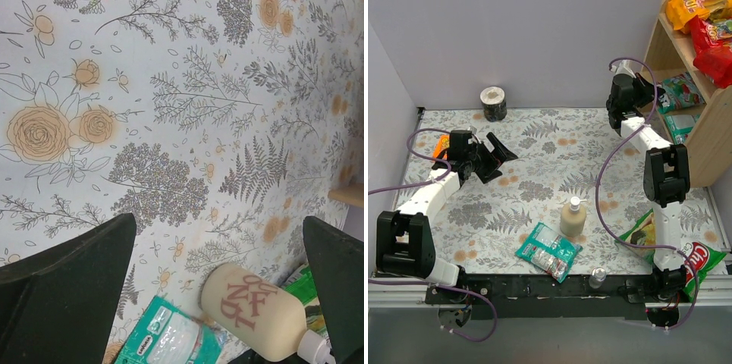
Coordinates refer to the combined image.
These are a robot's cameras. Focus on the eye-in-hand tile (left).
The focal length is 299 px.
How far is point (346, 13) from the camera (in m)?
0.489
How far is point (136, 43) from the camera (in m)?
0.241
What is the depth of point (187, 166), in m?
0.317
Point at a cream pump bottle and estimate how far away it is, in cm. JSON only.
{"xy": [261, 311], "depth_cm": 33.3}
